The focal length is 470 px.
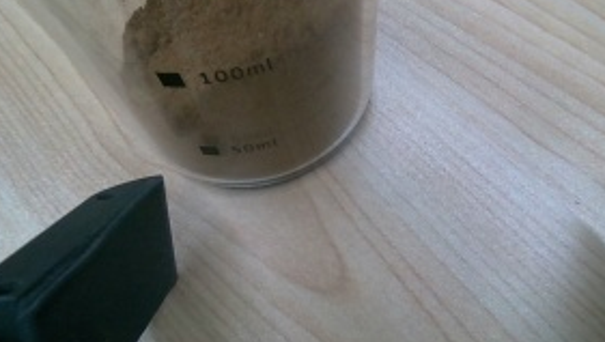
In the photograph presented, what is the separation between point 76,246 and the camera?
65 mm

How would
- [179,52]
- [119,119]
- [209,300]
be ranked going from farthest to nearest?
[119,119] > [209,300] > [179,52]

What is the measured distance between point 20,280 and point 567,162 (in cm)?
10.8

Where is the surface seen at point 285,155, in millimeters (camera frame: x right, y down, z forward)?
(-3, -3, 97)

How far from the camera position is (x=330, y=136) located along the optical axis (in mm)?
102

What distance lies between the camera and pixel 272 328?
0.10 m

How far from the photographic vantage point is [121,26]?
63 millimetres

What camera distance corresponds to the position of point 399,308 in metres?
0.10

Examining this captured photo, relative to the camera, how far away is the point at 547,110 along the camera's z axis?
111 mm

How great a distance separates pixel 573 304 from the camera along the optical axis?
92 mm

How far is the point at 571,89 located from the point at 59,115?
0.13 m

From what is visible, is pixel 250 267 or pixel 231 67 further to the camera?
pixel 250 267

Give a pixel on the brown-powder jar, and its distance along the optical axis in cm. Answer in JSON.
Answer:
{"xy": [255, 41], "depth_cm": 6.7}

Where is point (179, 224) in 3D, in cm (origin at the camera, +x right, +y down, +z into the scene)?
(-2.7, 1.2, 10.7)

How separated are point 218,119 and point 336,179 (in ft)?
0.12

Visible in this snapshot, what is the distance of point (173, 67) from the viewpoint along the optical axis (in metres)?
0.07

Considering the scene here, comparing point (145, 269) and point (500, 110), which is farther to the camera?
point (500, 110)
